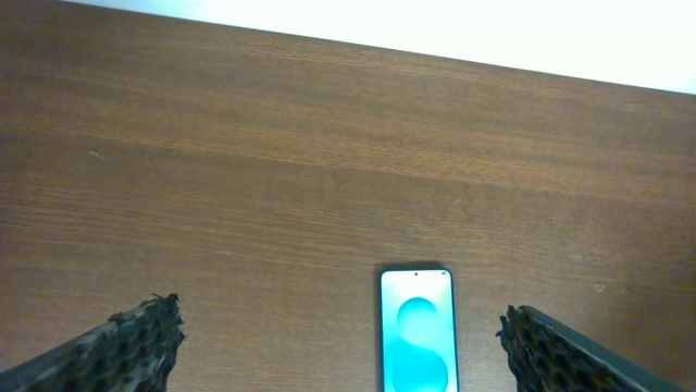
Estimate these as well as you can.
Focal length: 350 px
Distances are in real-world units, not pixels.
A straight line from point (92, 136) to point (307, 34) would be 9.9 in long.
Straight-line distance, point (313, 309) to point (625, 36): 16.5 in.
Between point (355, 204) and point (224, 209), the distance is 5.3 in.
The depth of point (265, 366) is 13.3 in.
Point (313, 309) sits 13.9 in from the camera.
